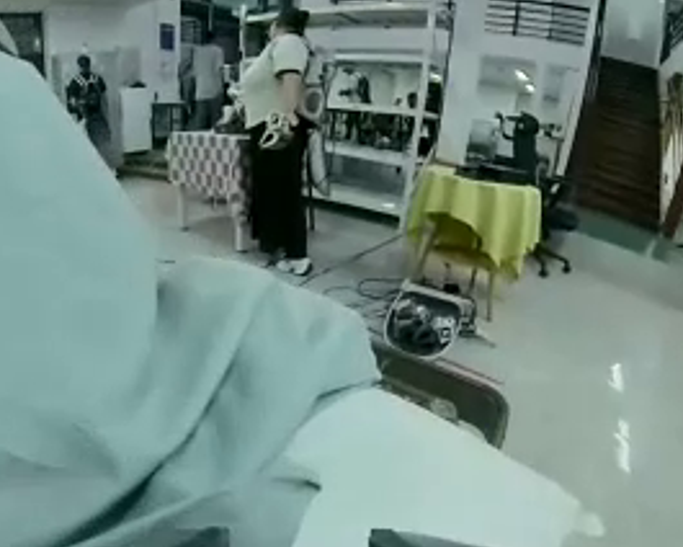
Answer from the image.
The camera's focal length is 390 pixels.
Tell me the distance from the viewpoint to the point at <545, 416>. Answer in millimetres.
about 1412 mm

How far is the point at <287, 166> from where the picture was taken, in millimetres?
about 2278 mm

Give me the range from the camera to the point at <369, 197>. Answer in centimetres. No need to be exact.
about 382 cm

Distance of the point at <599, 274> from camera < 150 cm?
no

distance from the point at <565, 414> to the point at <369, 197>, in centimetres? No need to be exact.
about 279 cm

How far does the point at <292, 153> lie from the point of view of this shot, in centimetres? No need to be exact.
about 224 cm

